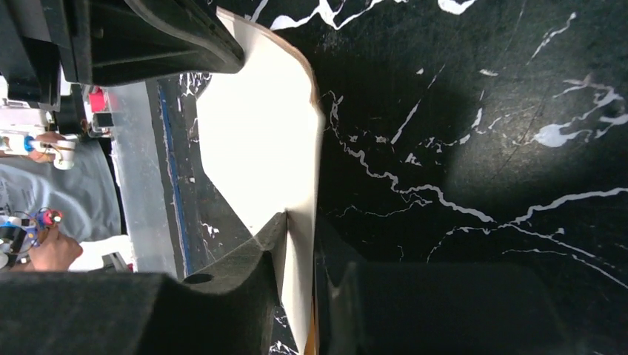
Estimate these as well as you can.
**Is the spot at pixel column 268, row 322 in front of the spot at pixel column 398, row 36, as seen from the camera? Return a boolean.**
true

**What's the depth to the spot at pixel column 285, row 168? Tell me briefly.**
Roughly 0.167 meters from the viewpoint.

**Report the depth value at the spot at pixel column 472, row 53. Tell me briefly.**
The spot at pixel column 472, row 53 sits about 0.092 meters away.

**I need to know: is the spot at pixel column 492, row 80 nearer the camera than the spot at pixel column 70, row 195 is? Return a boolean.**
true

**Camera distance of the spot at pixel column 596, row 161? Tell me briefly.**
It's about 0.074 meters away.

**Length of the straight line joining the spot at pixel column 268, row 322 and the spot at pixel column 472, row 53? Tell me briefly.**
Looks like 0.095 meters.

